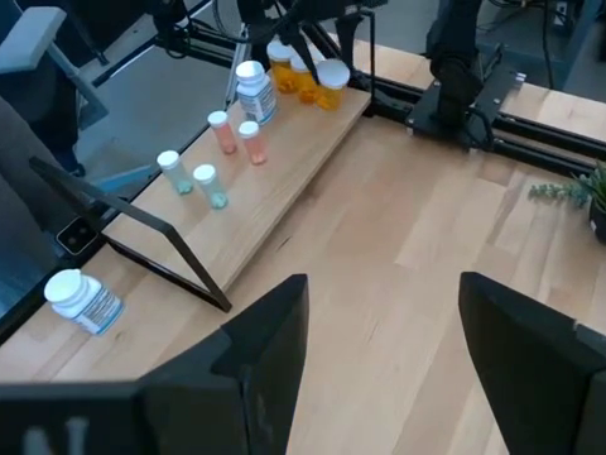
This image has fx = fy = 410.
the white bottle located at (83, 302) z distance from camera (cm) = 46
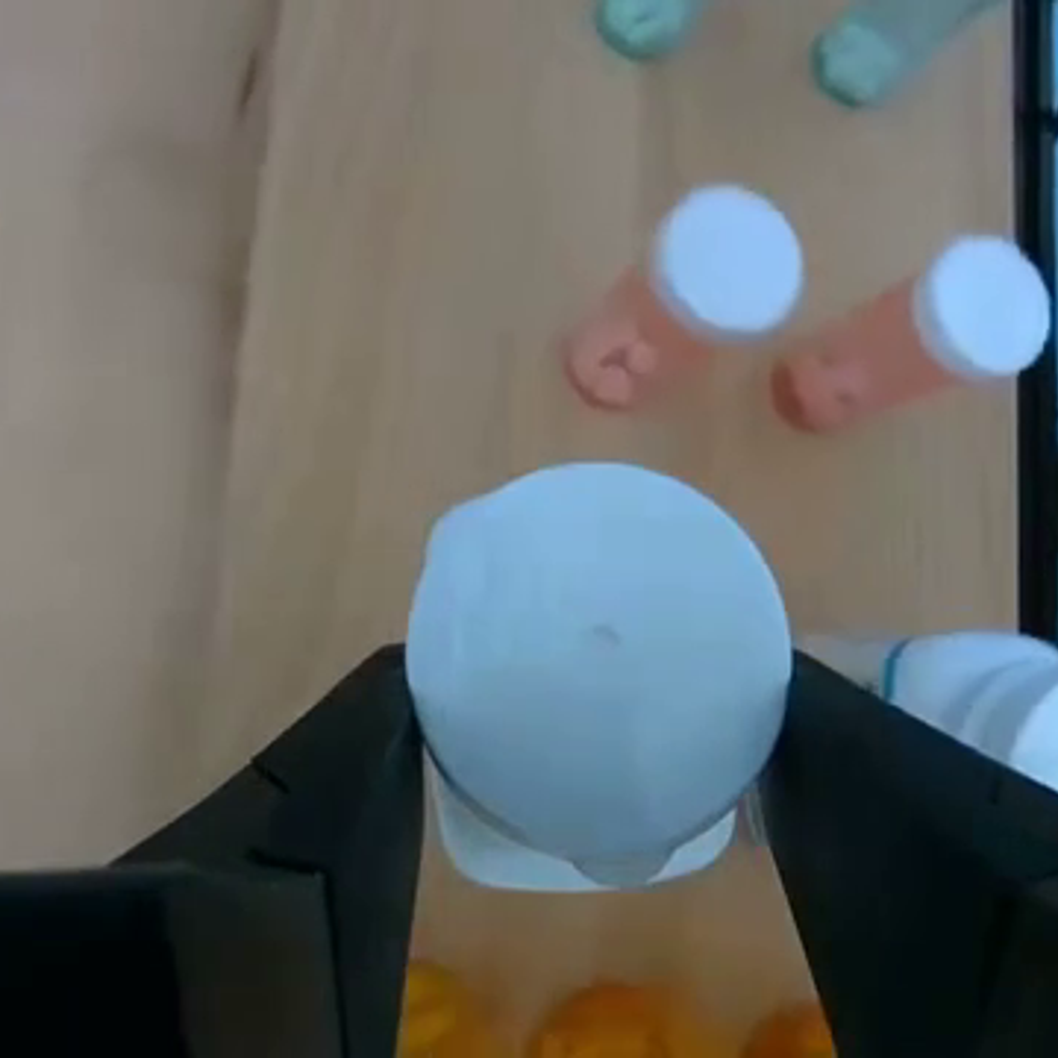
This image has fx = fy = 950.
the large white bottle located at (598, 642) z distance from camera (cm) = 9
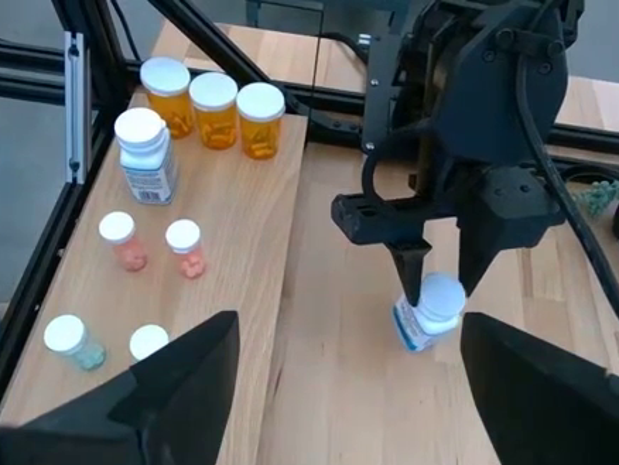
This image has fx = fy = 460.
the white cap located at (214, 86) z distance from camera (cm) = 43
